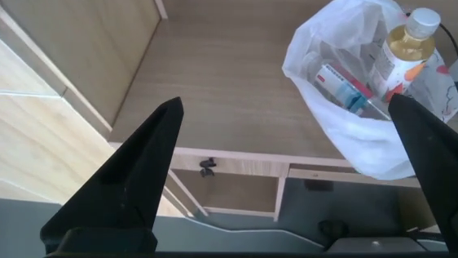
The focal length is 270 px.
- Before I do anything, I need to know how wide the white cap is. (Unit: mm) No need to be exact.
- Approximately 37 mm.
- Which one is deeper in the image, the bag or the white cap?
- The bag.
